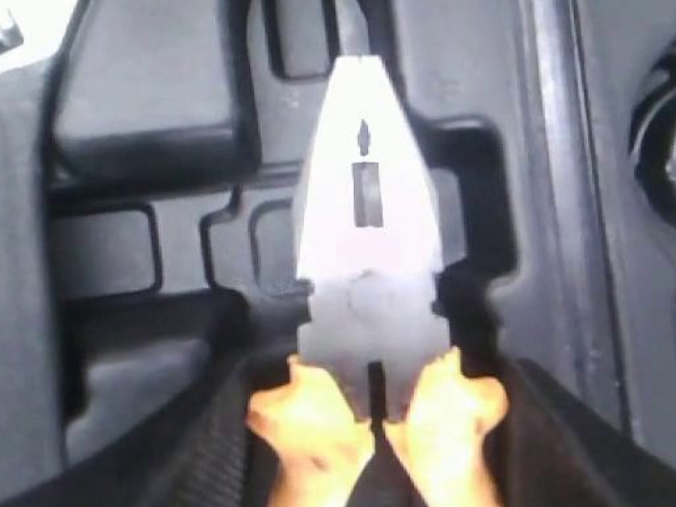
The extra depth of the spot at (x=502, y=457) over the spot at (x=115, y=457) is 0.033 meters.
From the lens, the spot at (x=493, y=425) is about 0.107 meters away.
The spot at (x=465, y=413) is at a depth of 0.107 meters.
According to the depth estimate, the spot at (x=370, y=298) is 0.114 meters from the camera.
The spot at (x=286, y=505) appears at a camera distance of 0.108 meters.
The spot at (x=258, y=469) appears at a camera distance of 0.119 meters.
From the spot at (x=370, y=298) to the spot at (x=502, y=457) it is 0.036 meters.
